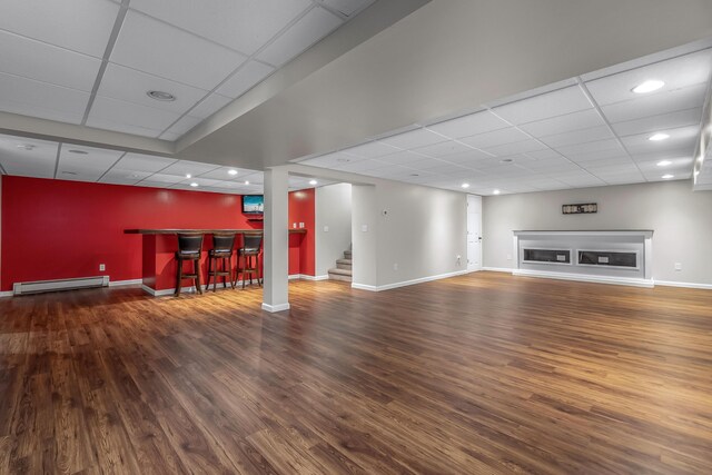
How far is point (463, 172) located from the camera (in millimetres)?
5965

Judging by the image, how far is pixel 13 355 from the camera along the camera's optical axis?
3.26m

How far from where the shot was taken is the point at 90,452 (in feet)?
5.96

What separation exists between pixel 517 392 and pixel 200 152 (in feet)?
13.4

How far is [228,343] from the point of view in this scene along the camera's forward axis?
363 cm

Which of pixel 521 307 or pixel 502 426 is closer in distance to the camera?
pixel 502 426

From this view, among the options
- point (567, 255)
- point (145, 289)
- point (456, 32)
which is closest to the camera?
point (456, 32)

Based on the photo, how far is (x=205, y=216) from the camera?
348 inches

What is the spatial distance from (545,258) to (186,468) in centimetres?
903

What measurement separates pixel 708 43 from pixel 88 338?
5.83 m

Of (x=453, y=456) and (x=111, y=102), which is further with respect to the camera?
(x=111, y=102)

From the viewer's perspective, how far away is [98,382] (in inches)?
105

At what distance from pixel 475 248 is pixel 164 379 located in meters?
8.80

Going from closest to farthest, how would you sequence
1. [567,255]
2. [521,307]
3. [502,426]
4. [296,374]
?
[502,426], [296,374], [521,307], [567,255]

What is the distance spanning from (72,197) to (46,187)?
17.4 inches

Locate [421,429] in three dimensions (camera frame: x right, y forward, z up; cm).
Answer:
(39, 201, -115)

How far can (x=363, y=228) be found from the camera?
6934 mm

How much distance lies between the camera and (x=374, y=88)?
2.26m

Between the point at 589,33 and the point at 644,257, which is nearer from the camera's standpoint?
the point at 589,33

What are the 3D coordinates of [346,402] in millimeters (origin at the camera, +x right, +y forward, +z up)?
(-66, 2357, -1156)

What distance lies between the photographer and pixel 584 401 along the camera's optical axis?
7.70ft

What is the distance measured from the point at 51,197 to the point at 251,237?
410 centimetres

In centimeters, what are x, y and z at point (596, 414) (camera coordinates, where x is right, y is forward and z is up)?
(156, 217, -115)
